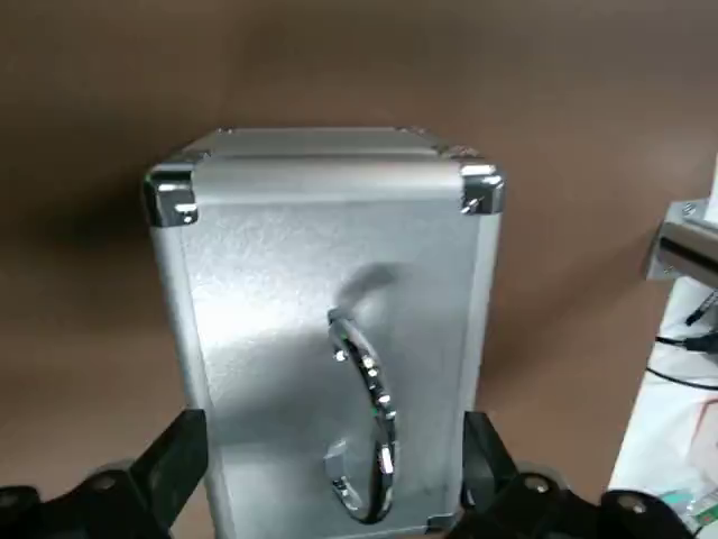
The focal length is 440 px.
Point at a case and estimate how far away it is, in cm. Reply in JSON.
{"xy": [293, 337], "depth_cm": 20.9}
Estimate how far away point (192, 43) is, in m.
0.285
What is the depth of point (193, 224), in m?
0.179
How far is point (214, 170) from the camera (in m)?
0.179
